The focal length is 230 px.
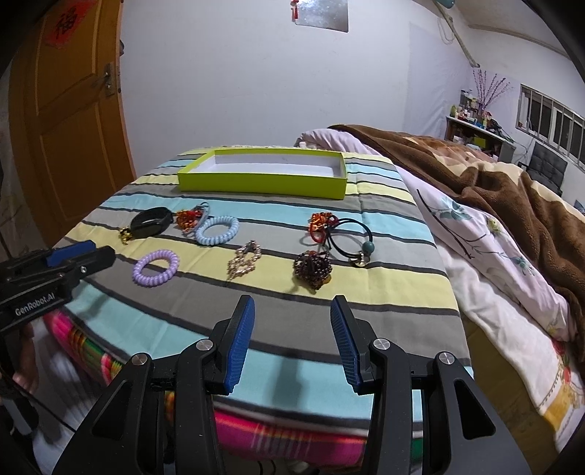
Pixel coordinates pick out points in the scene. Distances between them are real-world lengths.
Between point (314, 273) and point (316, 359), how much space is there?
74 millimetres

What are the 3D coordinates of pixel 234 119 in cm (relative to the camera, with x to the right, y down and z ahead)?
(-35.5, -79.4, 122.6)

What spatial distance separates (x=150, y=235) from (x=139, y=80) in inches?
53.42

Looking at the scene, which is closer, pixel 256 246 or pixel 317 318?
pixel 317 318

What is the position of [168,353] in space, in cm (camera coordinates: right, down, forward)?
(-9.1, 8.0, 13.5)

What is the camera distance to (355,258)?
220 mm

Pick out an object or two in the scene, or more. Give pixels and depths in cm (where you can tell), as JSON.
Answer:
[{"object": "brown blanket", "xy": [512, 190]}, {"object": "pink-gold bracelet", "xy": [244, 261]}, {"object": "teal bead", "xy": [368, 247], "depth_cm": 22.1}, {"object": "wooden door", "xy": [62, 121]}]

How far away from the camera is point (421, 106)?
151.7 centimetres

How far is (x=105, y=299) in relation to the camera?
16.6cm

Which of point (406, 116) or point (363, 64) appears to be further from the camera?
point (406, 116)

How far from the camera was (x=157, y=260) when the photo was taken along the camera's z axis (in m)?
0.218

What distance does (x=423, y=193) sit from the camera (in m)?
0.450

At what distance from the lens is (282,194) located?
331 mm

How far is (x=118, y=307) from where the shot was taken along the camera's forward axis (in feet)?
0.528

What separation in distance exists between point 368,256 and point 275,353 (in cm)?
13.7

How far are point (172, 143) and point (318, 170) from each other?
1.220 meters

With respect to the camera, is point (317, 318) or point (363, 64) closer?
point (317, 318)

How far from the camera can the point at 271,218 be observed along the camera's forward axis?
282 millimetres
